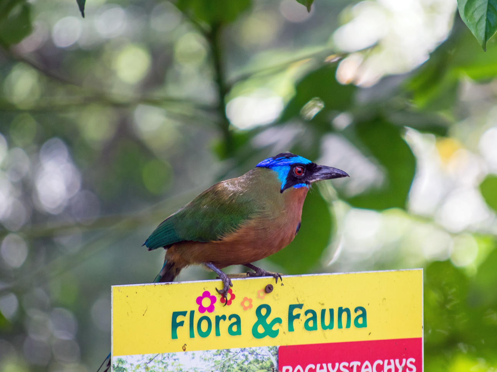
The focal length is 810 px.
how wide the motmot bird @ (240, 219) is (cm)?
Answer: approximately 10.6 centimeters
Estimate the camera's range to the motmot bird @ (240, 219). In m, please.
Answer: approximately 0.732 meters
